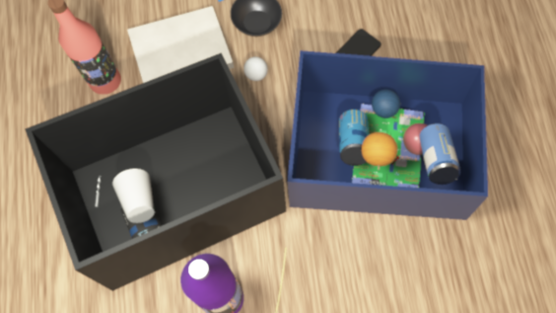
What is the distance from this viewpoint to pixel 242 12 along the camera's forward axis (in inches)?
60.10

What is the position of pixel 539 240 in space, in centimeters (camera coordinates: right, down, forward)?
(58.5, 18.7, 128.6)

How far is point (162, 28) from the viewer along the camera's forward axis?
1498 mm

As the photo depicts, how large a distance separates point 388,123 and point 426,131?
0.151 metres

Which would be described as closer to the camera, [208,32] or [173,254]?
[173,254]

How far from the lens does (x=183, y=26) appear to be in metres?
1.498

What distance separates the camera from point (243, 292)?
1.260 m

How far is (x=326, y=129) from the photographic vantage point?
4.613 feet

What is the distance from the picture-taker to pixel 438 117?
140.7 cm

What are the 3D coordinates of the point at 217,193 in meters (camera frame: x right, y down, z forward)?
(-0.134, 0.082, 1.359)

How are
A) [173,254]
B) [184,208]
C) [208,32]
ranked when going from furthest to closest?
1. [208,32]
2. [184,208]
3. [173,254]

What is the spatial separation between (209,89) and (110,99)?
0.214 meters

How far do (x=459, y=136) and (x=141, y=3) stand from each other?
2.815 feet

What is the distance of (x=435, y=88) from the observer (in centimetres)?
136.5

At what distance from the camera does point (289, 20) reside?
1.527 meters

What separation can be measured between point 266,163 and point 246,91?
30.3cm

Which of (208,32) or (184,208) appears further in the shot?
(208,32)

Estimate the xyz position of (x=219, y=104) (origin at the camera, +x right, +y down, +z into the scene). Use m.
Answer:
(-0.133, -0.120, 1.403)

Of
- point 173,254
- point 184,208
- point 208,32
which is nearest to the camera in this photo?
point 173,254

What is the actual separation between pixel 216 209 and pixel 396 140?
0.477 m

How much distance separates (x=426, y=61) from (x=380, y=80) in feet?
0.413

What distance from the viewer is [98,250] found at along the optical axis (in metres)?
1.281
